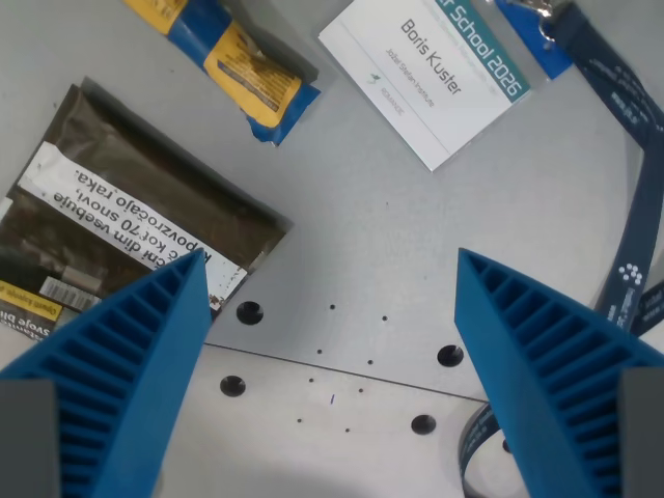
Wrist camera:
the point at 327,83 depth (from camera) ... 14.0 in.
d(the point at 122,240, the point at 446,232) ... 7.9 in.
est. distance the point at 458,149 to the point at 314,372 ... 7.1 in.
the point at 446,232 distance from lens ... 15.5 in.
